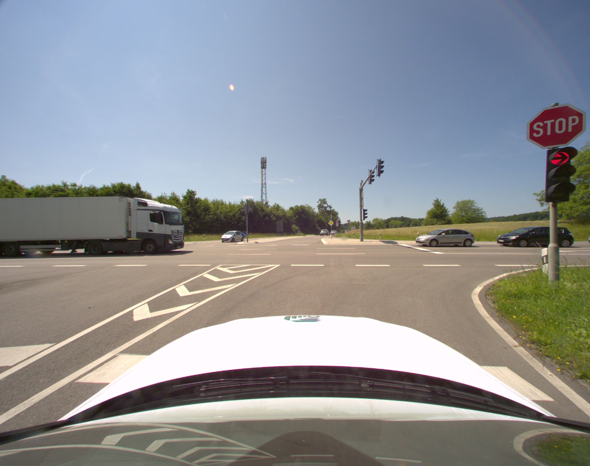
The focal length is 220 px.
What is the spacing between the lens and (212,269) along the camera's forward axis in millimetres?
9161

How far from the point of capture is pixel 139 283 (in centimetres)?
671

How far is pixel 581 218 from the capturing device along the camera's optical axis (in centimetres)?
3052

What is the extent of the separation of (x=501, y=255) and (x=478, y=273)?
6.85m

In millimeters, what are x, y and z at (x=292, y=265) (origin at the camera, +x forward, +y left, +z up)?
(9902, 306, -1493)

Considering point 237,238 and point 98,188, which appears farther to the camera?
point 98,188

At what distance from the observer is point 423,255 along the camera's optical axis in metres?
12.8

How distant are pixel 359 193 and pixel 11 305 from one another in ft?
75.1

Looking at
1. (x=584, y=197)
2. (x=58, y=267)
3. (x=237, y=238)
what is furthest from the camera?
(x=584, y=197)

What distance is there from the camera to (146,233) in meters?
15.3

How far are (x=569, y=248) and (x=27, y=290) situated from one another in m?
28.2

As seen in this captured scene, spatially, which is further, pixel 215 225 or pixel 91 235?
pixel 215 225

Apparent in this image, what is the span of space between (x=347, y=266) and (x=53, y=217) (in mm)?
19898

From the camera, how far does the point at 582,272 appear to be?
5044 millimetres

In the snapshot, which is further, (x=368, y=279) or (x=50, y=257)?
(x=50, y=257)

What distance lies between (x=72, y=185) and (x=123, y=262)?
171 feet

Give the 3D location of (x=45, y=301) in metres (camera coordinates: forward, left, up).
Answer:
(5.11, 5.87, -1.59)

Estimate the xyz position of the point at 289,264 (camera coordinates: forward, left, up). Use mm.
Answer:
(10308, 454, -1489)

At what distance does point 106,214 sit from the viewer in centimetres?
1513

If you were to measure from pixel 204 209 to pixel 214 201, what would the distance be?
7.62 metres

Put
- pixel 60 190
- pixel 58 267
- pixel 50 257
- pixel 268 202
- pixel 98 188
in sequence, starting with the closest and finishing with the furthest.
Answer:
pixel 58 267 → pixel 50 257 → pixel 60 190 → pixel 98 188 → pixel 268 202

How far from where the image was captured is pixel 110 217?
15.2 meters

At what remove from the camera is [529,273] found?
5630 mm
